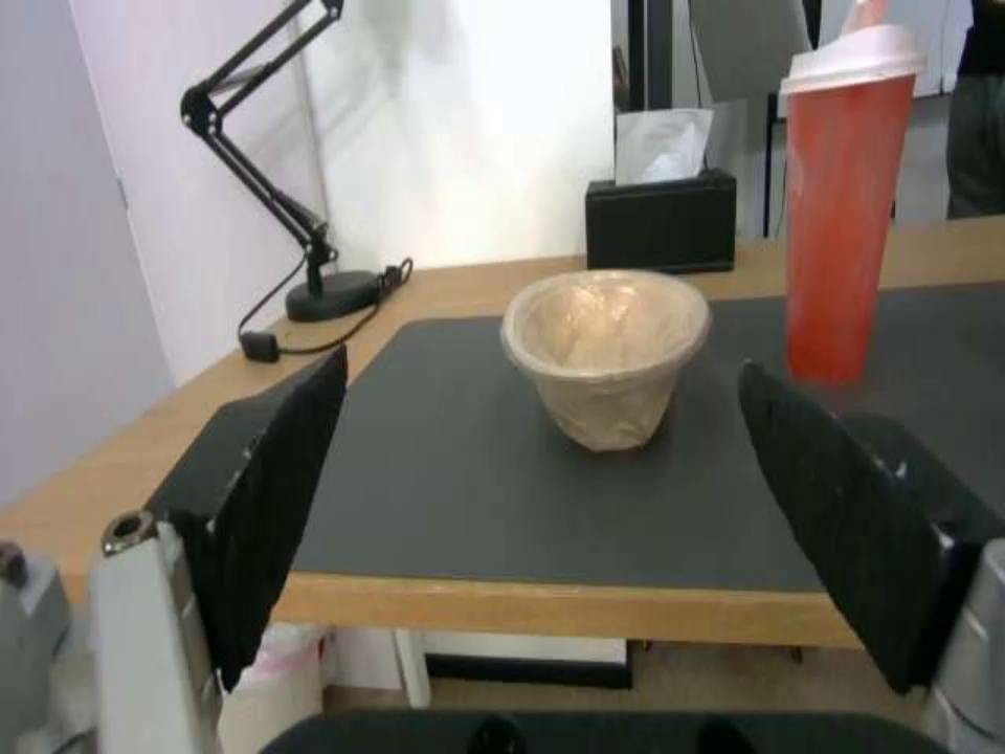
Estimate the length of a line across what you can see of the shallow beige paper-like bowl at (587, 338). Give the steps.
True size ≈ 14.3 cm
Edge pixels: (515, 298), (674, 386)
Size in the image = √((674 − 515)² + (386 − 298)²) = 182 px
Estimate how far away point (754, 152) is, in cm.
263.6
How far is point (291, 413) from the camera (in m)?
0.104
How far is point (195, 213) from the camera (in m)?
0.955
